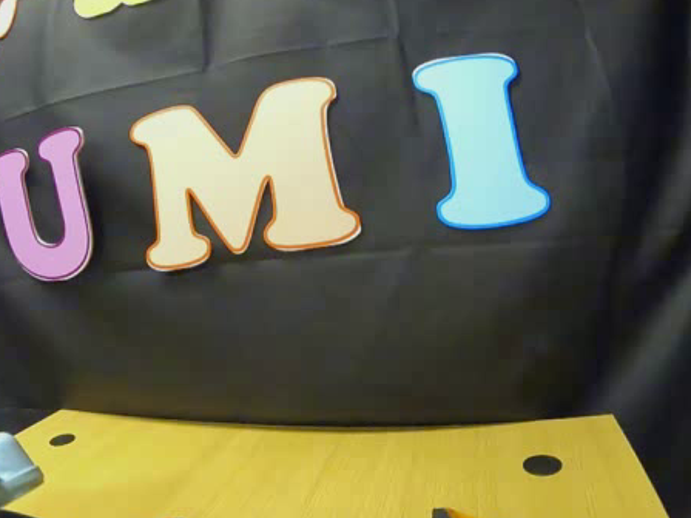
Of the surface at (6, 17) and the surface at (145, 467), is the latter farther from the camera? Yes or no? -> No
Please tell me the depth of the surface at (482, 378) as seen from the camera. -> Measured from the camera, the surface at (482, 378) is 78.5 cm away.
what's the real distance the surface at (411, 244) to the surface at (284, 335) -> The surface at (411, 244) and the surface at (284, 335) are 27.2 cm apart.
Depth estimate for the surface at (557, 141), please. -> Looking through the camera, the surface at (557, 141) is about 73.1 cm away.
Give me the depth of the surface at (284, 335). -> The distance between the lens and the surface at (284, 335) is 81.8 cm.
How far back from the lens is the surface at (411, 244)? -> The depth at the surface at (411, 244) is 77.8 cm.
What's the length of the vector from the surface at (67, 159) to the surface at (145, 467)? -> The estimated distance from the surface at (145, 467) to the surface at (67, 159) is 64.3 cm.
